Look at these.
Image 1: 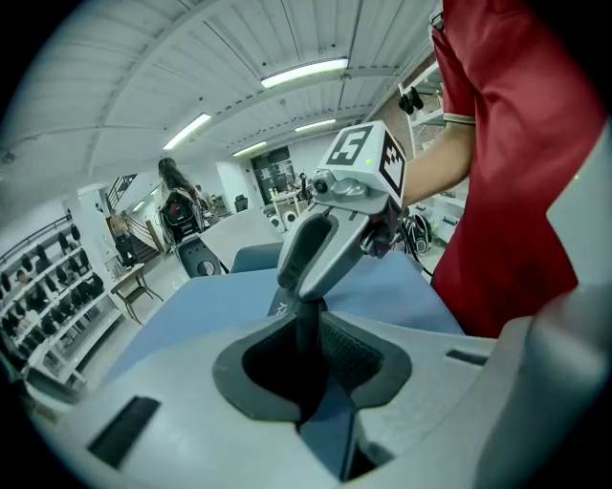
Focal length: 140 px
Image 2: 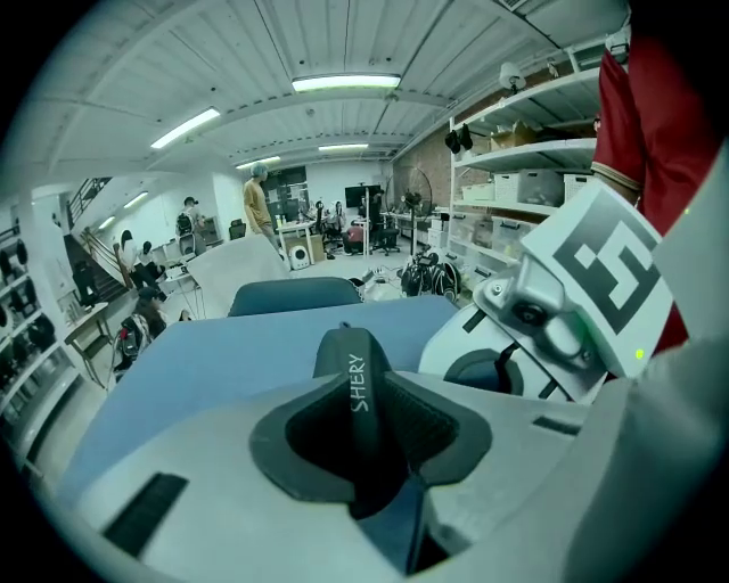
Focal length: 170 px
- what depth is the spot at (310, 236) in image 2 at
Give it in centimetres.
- Its depth is about 333.3 cm.
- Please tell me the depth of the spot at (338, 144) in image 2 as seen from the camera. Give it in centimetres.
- That's 366.4 cm.
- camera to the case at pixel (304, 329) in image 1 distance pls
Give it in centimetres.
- It's roughly 10.4 cm from the lens.
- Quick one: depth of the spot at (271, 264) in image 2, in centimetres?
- Approximately 77.7 cm.
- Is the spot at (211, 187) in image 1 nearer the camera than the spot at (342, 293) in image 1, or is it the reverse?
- The spot at (342, 293) in image 1 is closer to the camera.
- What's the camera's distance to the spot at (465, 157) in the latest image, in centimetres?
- 144.1 cm.
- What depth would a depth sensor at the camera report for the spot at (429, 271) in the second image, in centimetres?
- Roughly 165.1 cm.
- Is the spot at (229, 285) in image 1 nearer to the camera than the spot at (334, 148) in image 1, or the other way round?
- The spot at (334, 148) in image 1 sits closer.
